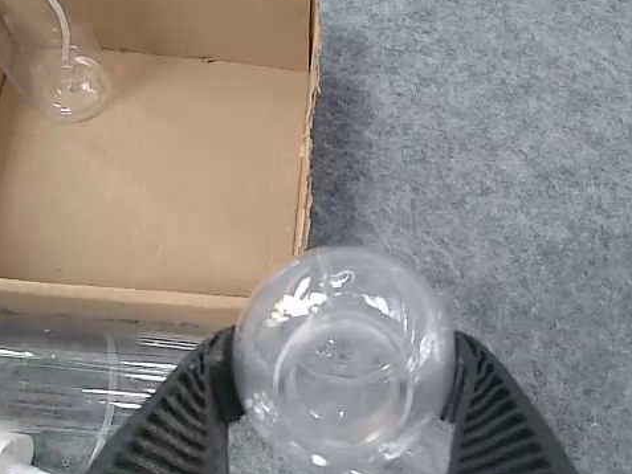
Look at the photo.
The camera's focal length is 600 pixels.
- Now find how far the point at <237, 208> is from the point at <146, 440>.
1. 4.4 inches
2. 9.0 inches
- 2. 9.0 inches
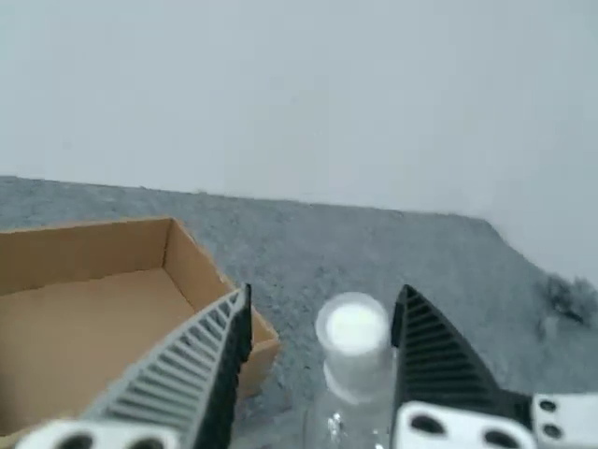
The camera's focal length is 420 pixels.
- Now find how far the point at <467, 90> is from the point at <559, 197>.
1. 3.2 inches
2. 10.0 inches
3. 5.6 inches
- 2. 10.0 inches
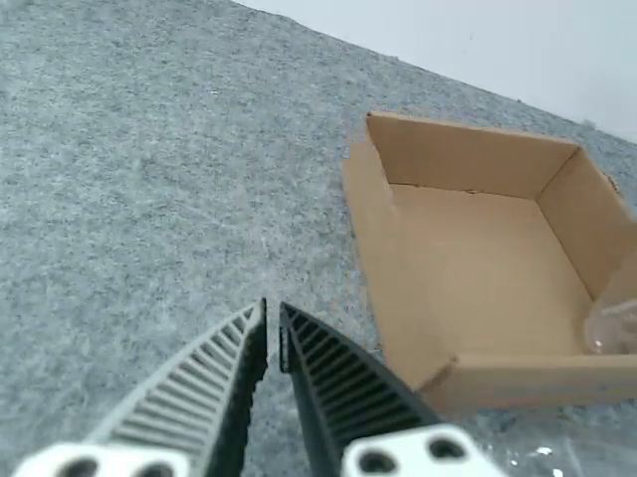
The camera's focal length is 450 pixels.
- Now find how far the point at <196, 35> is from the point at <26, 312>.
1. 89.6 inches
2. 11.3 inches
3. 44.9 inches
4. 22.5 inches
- 2. 11.3 inches
